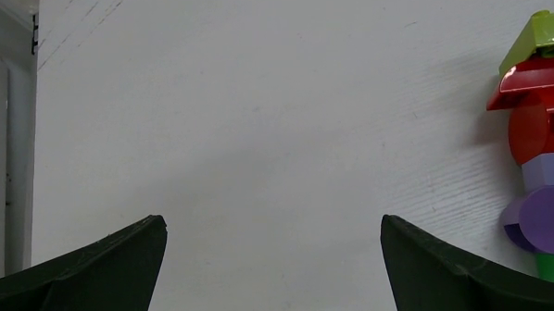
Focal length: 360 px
Query: how far ahead along the gripper direction is the yellow-green lego at 550,32
Give it in metres.
Result: ~0.111 meters.
Query: The yellow-green lego at 550,32 is to the right of the end effector, true?
Result: Yes.
